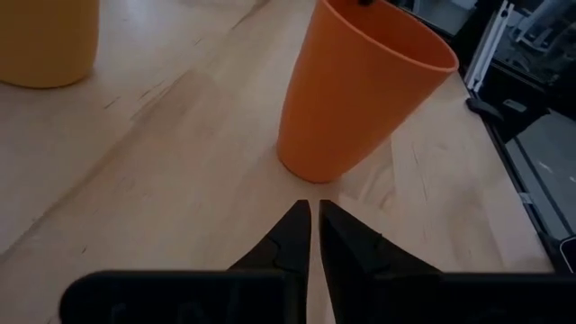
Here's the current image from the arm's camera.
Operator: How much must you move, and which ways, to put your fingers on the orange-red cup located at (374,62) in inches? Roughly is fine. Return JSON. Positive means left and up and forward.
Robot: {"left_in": -1, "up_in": 2, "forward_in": 2}
